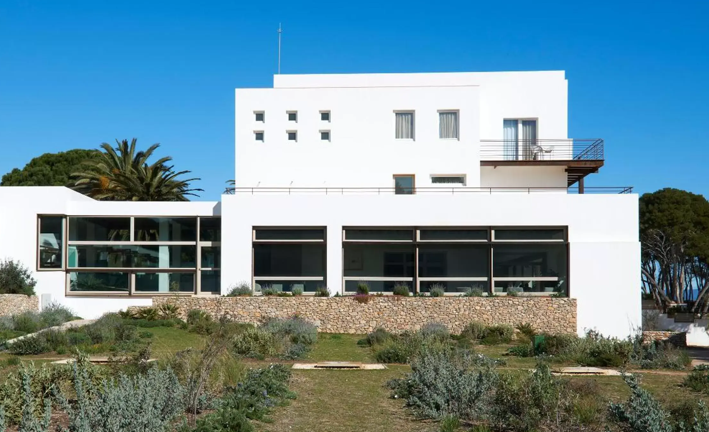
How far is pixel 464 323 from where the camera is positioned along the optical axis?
80.7 ft

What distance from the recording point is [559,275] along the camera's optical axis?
26.3 m

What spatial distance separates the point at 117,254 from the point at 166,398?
1981cm

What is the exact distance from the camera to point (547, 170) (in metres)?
31.2

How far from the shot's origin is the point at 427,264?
26611 millimetres

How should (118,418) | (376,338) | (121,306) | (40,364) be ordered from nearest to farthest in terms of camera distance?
(118,418), (40,364), (376,338), (121,306)

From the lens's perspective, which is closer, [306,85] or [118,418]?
[118,418]

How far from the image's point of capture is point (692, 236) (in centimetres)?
4405

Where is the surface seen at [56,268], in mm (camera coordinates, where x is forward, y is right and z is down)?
(26211, -10525, 1843)

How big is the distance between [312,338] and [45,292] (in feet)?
35.9

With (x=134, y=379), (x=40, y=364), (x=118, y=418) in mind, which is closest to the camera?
(x=118, y=418)

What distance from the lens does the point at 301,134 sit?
3003 cm

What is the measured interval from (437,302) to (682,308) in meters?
21.3

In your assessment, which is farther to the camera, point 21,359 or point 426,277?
point 426,277

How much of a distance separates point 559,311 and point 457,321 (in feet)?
10.9

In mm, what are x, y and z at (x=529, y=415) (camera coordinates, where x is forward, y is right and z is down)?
(8591, 1945, 2227)

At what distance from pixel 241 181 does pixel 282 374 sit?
18204mm

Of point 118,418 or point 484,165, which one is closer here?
point 118,418

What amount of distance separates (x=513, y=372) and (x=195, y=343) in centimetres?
816

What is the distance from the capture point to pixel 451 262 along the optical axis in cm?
2668

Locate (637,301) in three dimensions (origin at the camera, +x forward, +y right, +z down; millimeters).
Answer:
(25840, 9392, 2847)

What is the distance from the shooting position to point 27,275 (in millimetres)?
24901

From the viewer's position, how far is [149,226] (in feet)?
89.5
